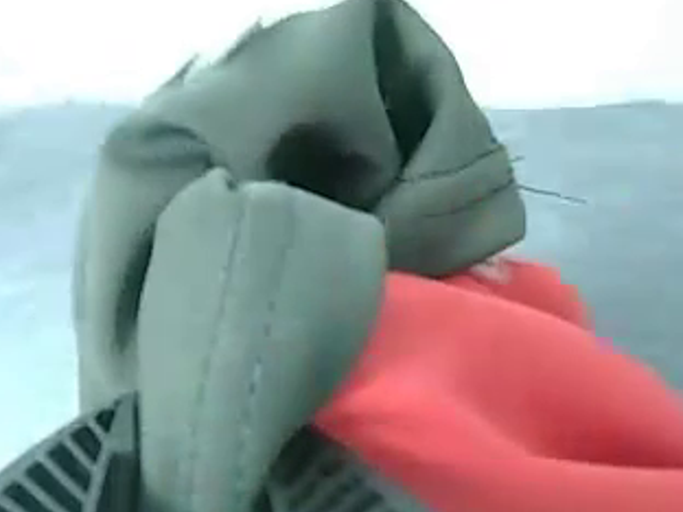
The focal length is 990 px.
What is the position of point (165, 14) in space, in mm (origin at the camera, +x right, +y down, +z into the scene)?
(-99, -136, 548)

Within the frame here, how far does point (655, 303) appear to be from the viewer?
0.444 meters

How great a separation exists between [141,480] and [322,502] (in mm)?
26

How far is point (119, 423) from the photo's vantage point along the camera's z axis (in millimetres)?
124

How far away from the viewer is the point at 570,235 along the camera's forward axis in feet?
1.558

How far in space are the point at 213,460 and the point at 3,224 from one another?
1.634ft

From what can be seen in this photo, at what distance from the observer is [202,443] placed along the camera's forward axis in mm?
117

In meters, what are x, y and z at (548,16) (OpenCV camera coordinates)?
(0.098, -0.115, 0.485)

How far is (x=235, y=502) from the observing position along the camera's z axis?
11.8 centimetres

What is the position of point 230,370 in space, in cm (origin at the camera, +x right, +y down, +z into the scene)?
(-1.3, 1.4, 11.7)

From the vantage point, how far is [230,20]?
0.543 meters

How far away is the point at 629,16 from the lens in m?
0.475

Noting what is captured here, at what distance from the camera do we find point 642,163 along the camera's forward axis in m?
0.489

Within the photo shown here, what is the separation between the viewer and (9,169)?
605 millimetres
